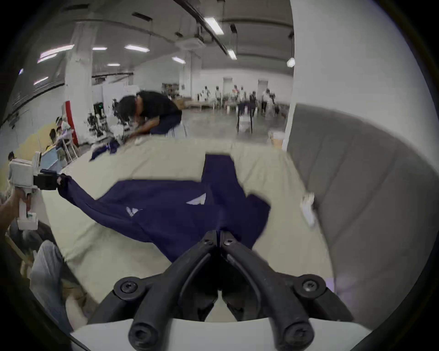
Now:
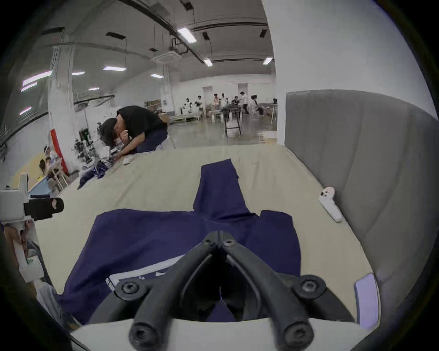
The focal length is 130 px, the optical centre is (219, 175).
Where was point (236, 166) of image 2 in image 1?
[236, 162]
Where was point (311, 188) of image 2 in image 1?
[295, 193]
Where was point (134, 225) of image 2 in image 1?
[141, 197]
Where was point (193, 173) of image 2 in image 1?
[197, 162]
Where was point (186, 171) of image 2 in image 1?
[191, 159]
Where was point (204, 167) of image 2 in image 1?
[208, 158]
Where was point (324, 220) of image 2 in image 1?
[298, 223]
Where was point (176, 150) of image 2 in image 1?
[186, 138]
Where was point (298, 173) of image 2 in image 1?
[289, 178]
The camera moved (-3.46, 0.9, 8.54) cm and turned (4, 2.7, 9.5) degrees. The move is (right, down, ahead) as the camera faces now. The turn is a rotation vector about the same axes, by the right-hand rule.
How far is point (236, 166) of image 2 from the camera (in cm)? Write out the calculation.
In image 1: (236, 162)
Lens distortion: small
Corrected for the turn = (236, 162) rotated by (-4, -2.7, -9.5) degrees = (228, 169)
Parallax in x = 228 - 236 = -8 px, too small to triangulate
Estimated depth: about 62.9 cm
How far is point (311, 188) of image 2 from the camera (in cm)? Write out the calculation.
In image 1: (295, 193)
Lens distortion: too large to triangulate
Estimated depth: about 42.5 cm
